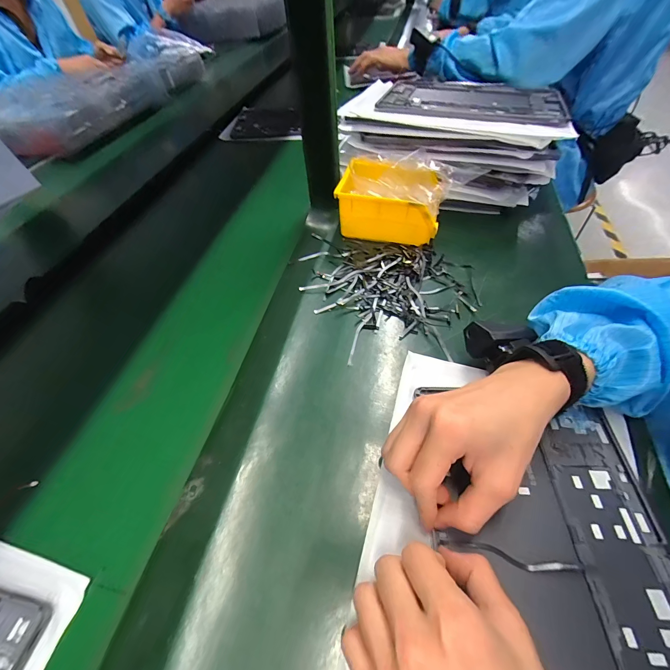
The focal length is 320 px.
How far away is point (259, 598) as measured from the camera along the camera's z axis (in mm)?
226

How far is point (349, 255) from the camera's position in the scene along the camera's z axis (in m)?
0.45

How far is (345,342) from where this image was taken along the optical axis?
1.194 feet

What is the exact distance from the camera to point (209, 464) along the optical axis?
0.919 feet

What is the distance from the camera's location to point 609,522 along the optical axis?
0.25 metres

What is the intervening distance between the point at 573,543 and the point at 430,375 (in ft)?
0.54

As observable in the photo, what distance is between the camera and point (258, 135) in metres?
0.73

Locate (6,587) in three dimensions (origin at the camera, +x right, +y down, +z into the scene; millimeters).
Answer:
(-243, 187, 237)

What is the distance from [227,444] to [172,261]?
817 millimetres

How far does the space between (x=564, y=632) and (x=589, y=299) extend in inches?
10.10

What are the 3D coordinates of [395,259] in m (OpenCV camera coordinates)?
(0.081, -0.101, 0.431)

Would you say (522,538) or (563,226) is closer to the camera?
(522,538)

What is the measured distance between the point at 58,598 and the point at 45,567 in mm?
26

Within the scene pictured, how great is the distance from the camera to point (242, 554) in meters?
0.24

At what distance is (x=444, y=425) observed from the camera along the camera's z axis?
8.49 inches

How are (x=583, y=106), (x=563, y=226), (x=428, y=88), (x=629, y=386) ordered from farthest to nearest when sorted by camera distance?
(x=583, y=106), (x=428, y=88), (x=563, y=226), (x=629, y=386)

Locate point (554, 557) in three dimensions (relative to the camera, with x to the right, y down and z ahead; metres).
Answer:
(0.159, 0.162, 0.233)

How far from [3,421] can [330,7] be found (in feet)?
3.54

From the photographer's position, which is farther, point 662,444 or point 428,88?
point 428,88

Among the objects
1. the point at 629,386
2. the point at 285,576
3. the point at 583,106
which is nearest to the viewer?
the point at 285,576

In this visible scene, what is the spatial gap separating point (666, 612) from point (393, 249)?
403mm

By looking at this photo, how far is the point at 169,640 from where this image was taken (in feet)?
0.71
